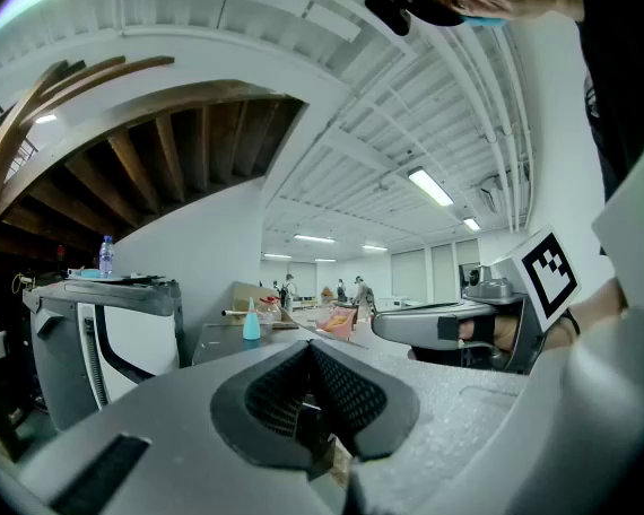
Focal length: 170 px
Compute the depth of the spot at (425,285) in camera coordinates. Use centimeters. Around 471.6 centimeters.
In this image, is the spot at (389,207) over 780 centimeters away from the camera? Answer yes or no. No.
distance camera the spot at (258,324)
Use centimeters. Around 79.3 centimeters.
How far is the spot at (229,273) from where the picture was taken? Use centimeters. Around 182.7 centimeters.
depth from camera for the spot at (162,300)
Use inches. Around 22.8 inches.
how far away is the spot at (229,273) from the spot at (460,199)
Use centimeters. Around 413.7 centimeters.
